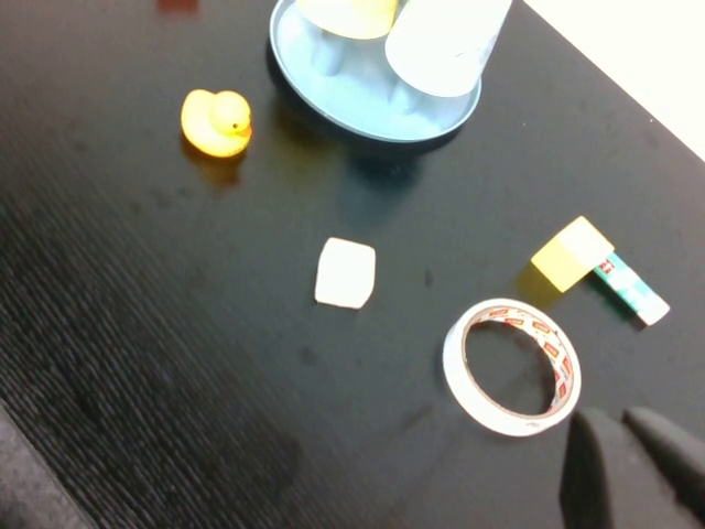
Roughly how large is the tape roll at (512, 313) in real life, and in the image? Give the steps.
Actual size ≈ 9.3 cm
Edge pixels: (466, 311), (556, 424)
Size in pixels = √((556 - 466)² + (424 - 311)²) = 144 px
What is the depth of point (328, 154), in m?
0.533
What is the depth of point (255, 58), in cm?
56.2
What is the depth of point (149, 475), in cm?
37.4
